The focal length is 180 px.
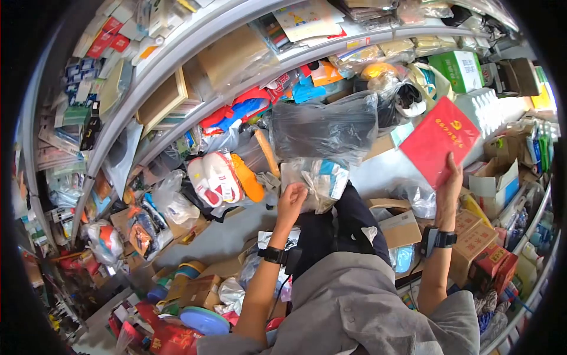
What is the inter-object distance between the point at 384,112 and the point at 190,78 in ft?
2.556

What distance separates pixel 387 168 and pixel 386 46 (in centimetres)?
85.9

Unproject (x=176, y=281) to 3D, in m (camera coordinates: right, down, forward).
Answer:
(-1.032, 0.907, 1.252)

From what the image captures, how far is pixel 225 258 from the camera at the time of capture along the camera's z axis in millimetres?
1424

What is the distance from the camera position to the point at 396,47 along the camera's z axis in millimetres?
532

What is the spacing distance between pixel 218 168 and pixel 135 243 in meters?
0.679

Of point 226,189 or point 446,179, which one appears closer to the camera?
point 446,179

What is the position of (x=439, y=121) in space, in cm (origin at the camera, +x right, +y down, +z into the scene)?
(36.5, -14.9, 30.5)

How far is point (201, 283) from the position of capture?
3.599ft

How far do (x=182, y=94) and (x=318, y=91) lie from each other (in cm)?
58.0

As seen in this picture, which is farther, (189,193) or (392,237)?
(189,193)

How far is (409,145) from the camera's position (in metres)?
0.353

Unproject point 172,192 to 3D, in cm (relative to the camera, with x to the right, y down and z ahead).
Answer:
(-55.4, 4.6, 74.2)

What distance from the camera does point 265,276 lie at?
37.8 cm

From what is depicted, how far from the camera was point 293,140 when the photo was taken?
0.799m

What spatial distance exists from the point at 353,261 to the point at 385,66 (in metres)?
0.807

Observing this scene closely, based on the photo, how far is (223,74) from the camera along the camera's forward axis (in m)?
0.400

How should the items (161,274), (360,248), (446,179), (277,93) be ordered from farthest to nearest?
(161,274) → (277,93) → (360,248) → (446,179)

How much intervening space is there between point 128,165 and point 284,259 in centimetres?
58.5

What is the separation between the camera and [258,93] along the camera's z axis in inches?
25.03

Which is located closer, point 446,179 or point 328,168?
point 446,179

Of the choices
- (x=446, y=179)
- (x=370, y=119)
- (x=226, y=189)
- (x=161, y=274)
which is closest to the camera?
(x=446, y=179)

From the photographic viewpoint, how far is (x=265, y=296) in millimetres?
353
